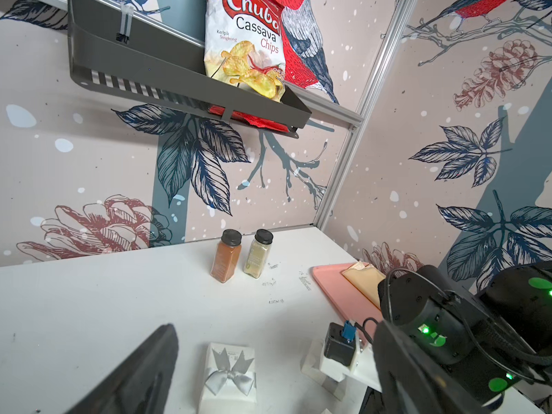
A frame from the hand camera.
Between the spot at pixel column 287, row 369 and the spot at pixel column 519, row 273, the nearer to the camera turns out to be the spot at pixel column 519, row 273.
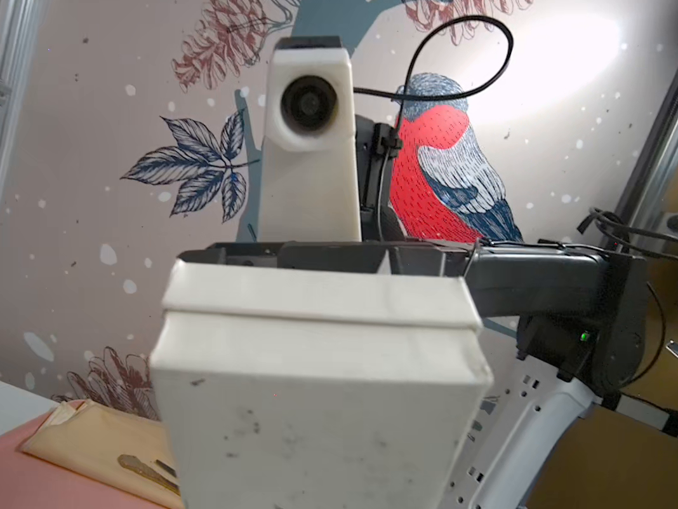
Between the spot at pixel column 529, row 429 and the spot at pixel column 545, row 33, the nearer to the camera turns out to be the spot at pixel column 529, row 429.
